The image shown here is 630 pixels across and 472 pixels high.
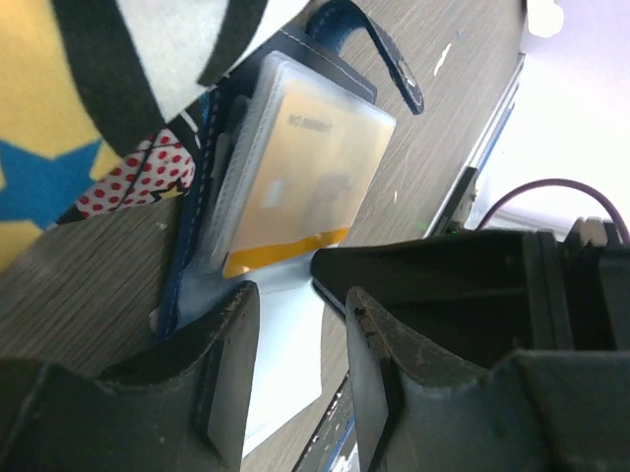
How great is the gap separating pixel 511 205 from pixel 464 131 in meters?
0.339

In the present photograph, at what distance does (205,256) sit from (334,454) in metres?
0.271

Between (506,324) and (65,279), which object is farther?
(506,324)

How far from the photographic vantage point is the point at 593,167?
613 millimetres

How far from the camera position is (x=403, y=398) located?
0.061m

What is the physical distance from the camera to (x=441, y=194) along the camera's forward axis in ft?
1.260

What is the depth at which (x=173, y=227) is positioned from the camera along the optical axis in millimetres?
113

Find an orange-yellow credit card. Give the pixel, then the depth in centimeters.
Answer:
(307, 177), 14.0 centimeters

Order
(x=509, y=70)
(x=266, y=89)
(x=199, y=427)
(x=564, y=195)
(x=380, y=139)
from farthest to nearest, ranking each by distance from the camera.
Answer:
(x=564, y=195)
(x=509, y=70)
(x=380, y=139)
(x=266, y=89)
(x=199, y=427)

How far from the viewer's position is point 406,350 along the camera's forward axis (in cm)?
8.3

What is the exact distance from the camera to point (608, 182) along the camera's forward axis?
617 millimetres

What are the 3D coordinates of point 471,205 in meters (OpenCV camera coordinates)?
(0.170, -0.034, 0.468)

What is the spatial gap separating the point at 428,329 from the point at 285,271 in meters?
0.053

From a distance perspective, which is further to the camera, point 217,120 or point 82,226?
point 217,120

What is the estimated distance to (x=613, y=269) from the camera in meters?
0.121

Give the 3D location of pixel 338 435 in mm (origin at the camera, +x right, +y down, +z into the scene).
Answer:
(18, 153, 325)

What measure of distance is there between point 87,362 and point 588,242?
0.452ft

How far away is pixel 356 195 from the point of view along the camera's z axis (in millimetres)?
175
